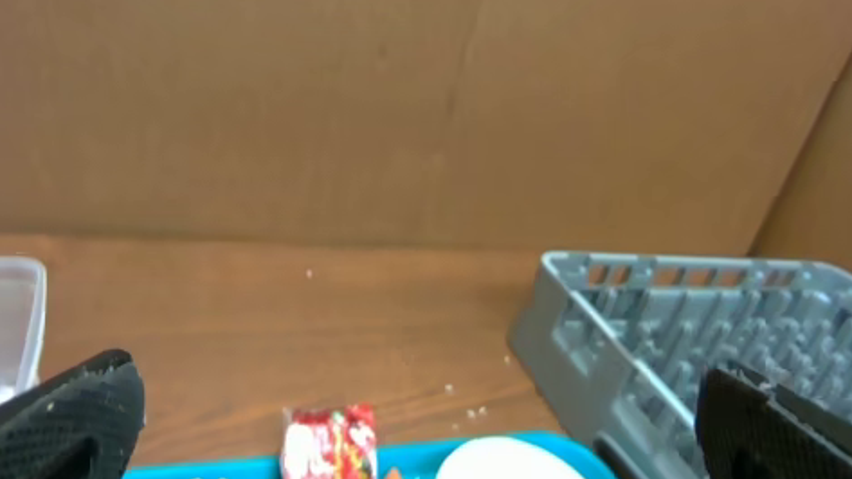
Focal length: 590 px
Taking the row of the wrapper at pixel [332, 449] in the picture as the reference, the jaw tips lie above it.
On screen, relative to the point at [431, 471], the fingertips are higher.
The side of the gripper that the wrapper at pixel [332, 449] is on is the left.
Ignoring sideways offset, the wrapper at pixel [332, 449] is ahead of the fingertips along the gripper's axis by 21 centimeters.
